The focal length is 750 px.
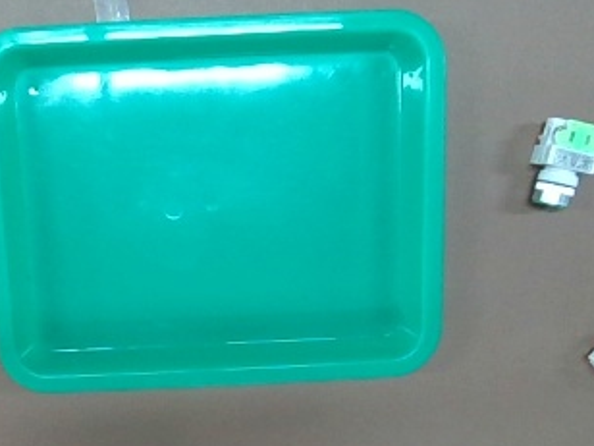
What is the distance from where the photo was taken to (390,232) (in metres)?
0.60

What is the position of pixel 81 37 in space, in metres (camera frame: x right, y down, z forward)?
(-0.151, -0.130, 0.521)

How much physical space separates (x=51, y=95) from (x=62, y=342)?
19.0 cm

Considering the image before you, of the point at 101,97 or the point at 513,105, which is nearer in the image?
the point at 101,97

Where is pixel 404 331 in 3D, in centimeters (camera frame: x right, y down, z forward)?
(8.1, 8.4, 59.0)

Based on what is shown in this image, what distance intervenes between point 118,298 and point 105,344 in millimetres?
39

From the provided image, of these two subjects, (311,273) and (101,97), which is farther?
(311,273)

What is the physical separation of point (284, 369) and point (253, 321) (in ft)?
0.16

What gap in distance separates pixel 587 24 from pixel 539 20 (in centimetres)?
3.6

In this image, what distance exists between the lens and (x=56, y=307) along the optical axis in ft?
1.85

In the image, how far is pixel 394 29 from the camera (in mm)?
559

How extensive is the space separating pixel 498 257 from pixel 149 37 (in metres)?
0.32

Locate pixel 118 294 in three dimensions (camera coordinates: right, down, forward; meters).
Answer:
(-0.140, 0.056, 0.572)

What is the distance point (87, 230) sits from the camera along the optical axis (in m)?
0.56

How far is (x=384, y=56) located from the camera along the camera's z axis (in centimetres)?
58.2

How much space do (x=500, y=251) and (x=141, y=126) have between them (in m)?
0.30

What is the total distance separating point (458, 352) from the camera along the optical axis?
24.61 inches

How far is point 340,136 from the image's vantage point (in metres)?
0.58

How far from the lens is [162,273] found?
576 millimetres

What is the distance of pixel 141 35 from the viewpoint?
20.88 inches

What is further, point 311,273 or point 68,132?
point 311,273
